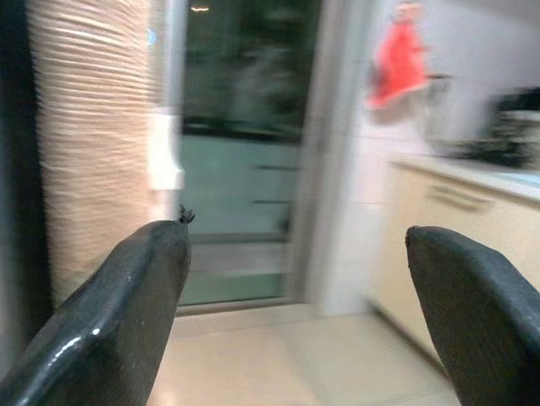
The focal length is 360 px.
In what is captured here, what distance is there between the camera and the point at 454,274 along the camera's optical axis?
0.076 meters

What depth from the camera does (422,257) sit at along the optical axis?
3.57 inches

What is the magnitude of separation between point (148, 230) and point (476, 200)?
3.689 ft

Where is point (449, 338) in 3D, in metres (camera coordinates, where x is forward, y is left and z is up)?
(0.078, -0.039, -0.030)

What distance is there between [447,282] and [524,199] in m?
1.075

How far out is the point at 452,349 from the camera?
0.076 metres

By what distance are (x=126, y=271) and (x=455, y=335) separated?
6.8 cm

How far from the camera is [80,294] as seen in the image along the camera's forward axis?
64 millimetres

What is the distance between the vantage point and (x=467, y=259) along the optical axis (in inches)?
2.92

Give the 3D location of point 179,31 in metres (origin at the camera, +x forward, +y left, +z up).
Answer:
(0.925, 0.237, 0.447)

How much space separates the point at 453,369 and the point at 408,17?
1.195 metres

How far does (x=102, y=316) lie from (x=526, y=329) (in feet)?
0.227

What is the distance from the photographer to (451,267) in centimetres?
7.7

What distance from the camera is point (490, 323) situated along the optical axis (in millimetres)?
65

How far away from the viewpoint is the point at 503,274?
6.8cm

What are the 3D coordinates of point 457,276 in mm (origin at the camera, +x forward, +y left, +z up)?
(75, -39, -16)

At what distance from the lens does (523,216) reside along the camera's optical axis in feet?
3.111
